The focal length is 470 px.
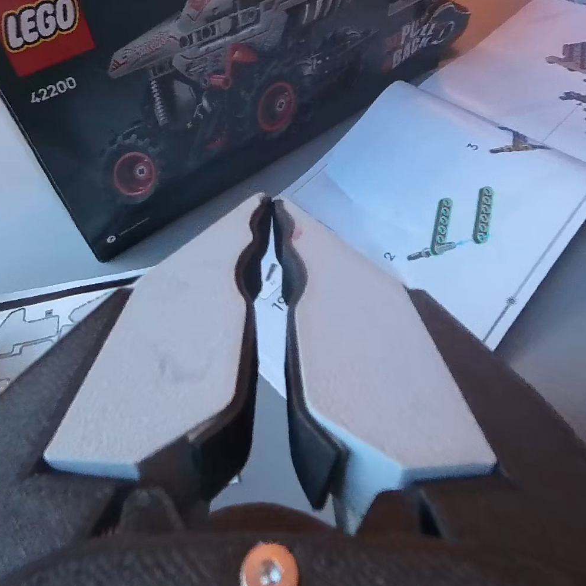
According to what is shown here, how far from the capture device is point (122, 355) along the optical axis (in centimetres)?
8.1

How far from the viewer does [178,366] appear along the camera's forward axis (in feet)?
0.262

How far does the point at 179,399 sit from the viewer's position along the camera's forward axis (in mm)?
75

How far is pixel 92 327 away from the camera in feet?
0.282

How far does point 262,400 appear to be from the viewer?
205 mm

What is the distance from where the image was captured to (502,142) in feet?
0.802

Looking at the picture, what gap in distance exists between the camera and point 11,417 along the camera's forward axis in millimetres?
71

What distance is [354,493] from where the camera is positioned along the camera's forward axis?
75mm
